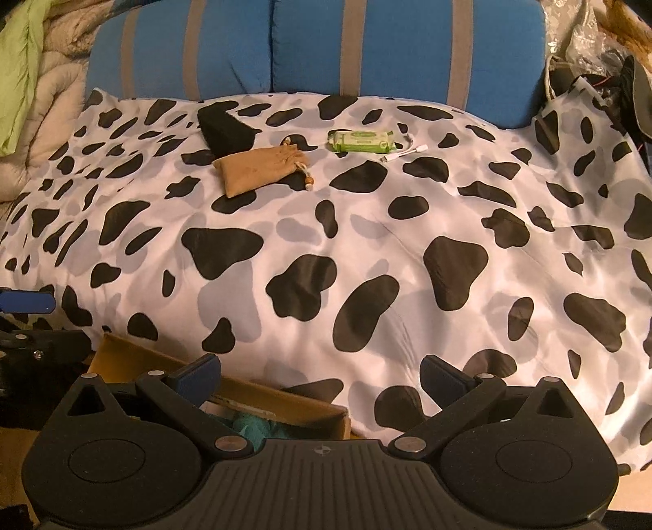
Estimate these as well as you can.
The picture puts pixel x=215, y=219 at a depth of 365 mm.
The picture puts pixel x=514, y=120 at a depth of 470 mm.
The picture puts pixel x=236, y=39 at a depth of 507 mm.
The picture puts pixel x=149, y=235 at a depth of 346 mm.
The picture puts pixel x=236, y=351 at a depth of 285 mm.
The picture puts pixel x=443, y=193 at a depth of 349 mm.
